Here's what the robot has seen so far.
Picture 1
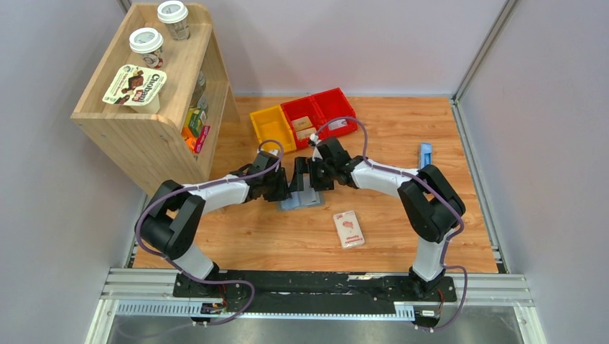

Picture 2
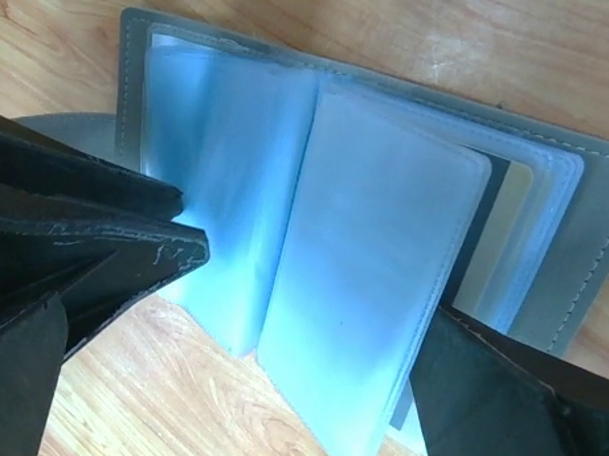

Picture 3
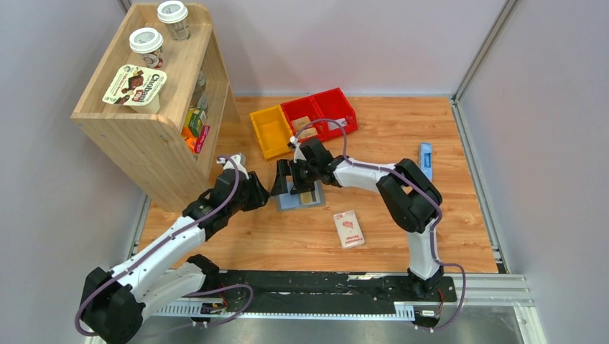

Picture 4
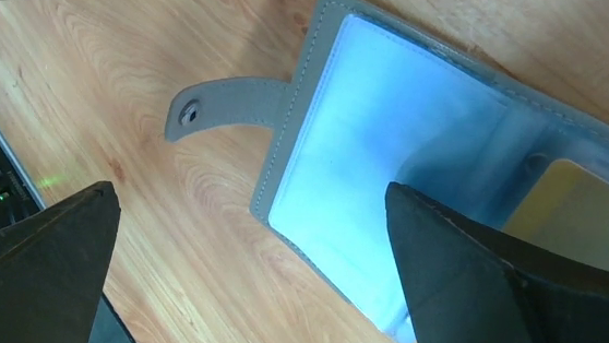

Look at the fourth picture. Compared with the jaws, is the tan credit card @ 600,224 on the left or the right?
Right.
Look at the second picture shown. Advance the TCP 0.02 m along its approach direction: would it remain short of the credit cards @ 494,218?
Nope.
